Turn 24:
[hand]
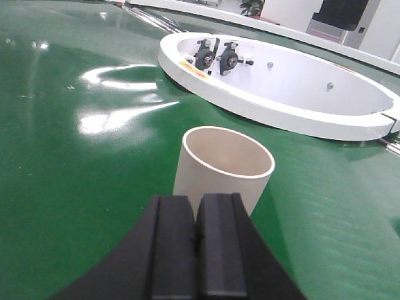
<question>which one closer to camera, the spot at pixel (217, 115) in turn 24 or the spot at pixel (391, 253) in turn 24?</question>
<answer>spot at pixel (391, 253) in turn 24</answer>
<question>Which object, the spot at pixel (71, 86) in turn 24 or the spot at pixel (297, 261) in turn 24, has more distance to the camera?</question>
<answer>spot at pixel (71, 86) in turn 24</answer>
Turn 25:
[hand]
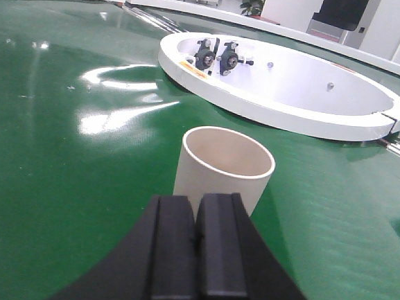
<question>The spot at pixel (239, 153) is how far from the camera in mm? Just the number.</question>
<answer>317</answer>
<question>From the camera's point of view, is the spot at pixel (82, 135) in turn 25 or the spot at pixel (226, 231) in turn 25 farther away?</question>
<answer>spot at pixel (82, 135) in turn 25</answer>
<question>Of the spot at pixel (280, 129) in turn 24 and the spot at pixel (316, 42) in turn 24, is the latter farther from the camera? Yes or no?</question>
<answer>Yes.</answer>
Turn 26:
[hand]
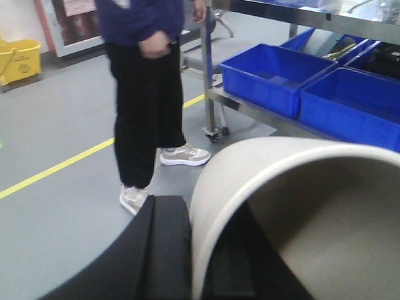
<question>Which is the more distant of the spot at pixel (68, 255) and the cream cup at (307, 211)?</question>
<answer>spot at pixel (68, 255)</answer>
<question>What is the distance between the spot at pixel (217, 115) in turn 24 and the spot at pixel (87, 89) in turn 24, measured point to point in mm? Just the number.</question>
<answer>221</answer>
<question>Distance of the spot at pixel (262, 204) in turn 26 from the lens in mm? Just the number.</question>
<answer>171</answer>
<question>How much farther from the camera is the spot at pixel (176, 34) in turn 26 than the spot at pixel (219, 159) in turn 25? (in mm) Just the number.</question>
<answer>983</answer>
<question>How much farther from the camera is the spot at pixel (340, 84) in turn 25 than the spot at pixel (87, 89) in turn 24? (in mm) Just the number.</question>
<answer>483</answer>
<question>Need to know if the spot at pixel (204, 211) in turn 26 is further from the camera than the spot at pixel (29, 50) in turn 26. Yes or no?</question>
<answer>No.</answer>
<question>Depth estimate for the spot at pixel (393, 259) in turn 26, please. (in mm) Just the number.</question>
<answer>119</answer>
